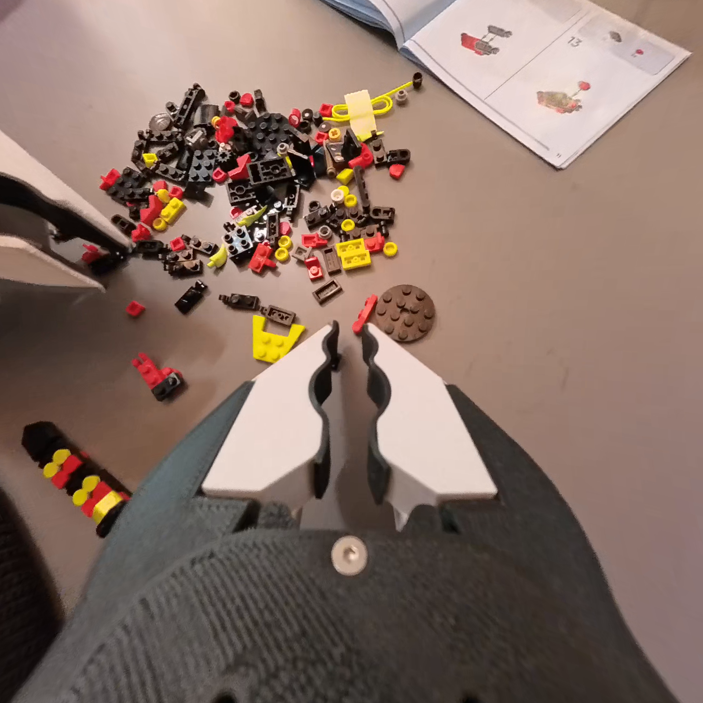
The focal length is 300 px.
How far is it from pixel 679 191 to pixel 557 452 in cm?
15.7

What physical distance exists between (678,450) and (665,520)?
0.03m

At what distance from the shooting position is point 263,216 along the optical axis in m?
0.18

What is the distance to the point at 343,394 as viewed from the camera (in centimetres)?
16.0

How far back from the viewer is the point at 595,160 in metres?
0.17

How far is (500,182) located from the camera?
173mm

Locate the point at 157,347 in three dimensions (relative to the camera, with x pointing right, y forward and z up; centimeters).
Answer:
(-11.7, 17.7, 0.2)

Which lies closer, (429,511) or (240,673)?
(240,673)

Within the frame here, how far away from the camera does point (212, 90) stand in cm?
21.1

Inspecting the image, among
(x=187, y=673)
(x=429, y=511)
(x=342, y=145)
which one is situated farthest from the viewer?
(x=342, y=145)

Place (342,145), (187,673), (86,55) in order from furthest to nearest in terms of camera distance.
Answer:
1. (86,55)
2. (342,145)
3. (187,673)

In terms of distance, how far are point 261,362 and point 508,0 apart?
0.28 metres

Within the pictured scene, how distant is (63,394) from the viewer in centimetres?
17.8

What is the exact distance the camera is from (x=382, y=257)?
17.2 cm

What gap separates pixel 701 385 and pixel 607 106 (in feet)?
0.54

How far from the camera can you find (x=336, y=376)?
0.532 ft

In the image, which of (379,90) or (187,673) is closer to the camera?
(187,673)

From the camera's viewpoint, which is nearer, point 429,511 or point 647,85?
point 429,511

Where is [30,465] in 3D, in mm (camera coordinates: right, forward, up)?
(-186, 171, -66)

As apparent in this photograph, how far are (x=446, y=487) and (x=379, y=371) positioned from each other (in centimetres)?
4.6

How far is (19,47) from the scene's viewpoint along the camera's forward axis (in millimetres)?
242

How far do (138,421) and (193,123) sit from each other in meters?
0.20

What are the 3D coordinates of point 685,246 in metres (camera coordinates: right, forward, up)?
(0.174, 0.154, 0.054)
